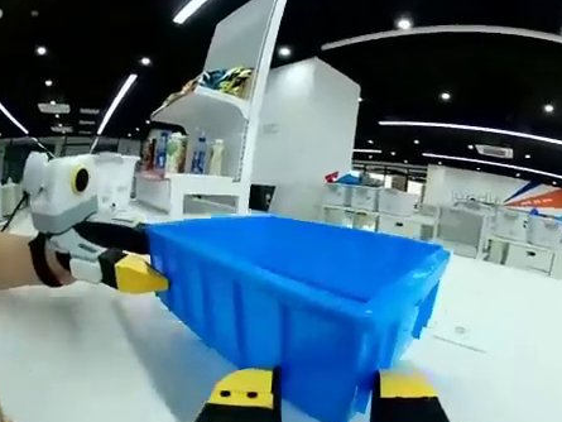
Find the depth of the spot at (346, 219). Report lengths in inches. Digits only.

106.6

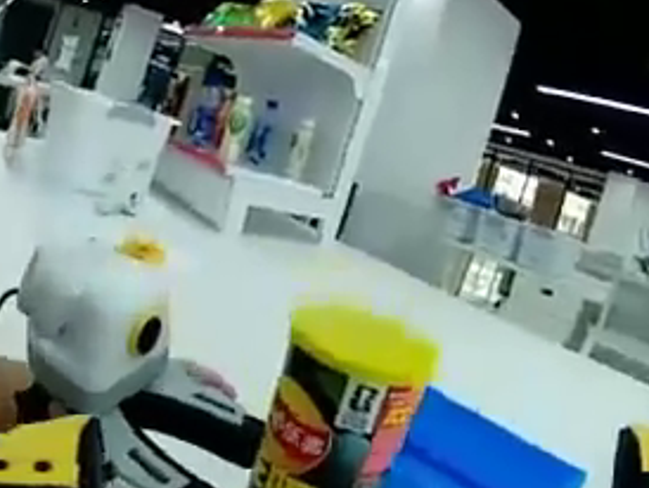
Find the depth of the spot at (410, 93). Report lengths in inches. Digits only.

120.5

